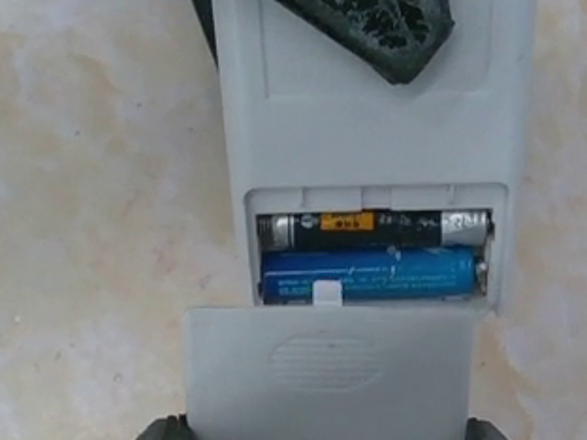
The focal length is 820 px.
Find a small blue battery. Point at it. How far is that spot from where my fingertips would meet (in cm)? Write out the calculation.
Where the fingertips would meet: at (330, 439), depth ≈ 14.9 cm
Small blue battery: at (377, 273), depth ≈ 15.6 cm
Ahead = object depth − fingertip depth = 15.6 − 14.9 = 0.7 cm
Right of the fingertips ≈ 0.9 cm
Down from the fingertips ≈ -3.1 cm
Total distance = √(ahead² + right² + down²) = √(0.7² + 0.9² + (-3.1)²) = 3.3 cm
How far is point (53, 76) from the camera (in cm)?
29.7
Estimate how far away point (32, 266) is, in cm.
29.0
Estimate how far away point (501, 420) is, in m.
0.30
